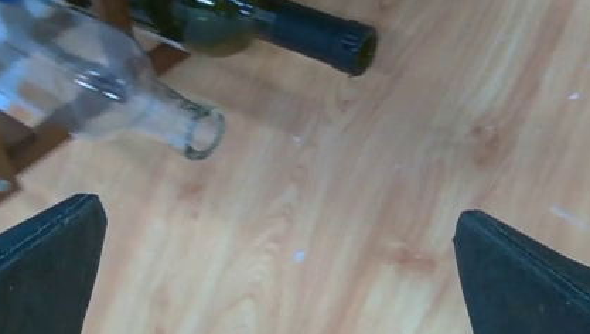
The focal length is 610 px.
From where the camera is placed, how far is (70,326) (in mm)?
129

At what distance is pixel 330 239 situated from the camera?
0.423 m

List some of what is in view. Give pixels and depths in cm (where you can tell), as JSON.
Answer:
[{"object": "dark green bottle", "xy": [236, 6], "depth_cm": 36.3}, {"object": "clear bottle", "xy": [95, 77]}]

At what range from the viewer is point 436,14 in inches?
15.93

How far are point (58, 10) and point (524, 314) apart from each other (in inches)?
12.94

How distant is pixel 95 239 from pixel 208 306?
32.9 centimetres

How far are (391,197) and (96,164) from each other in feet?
0.876

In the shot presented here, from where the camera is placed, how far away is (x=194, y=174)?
1.578 feet

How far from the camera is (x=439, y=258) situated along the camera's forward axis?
0.389 m

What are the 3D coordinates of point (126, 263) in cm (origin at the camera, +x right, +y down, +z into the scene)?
(-13.9, 7.9, 50.3)

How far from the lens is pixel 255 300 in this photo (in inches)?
17.51

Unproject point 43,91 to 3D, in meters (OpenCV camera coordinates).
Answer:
(-0.150, -0.045, 0.356)

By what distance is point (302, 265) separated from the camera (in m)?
0.431

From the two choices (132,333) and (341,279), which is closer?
(341,279)

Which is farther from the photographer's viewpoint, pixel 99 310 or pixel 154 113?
pixel 99 310

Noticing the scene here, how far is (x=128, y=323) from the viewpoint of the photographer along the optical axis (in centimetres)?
49.5

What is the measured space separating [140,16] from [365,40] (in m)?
0.156

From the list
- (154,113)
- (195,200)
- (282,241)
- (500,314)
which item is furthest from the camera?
(195,200)
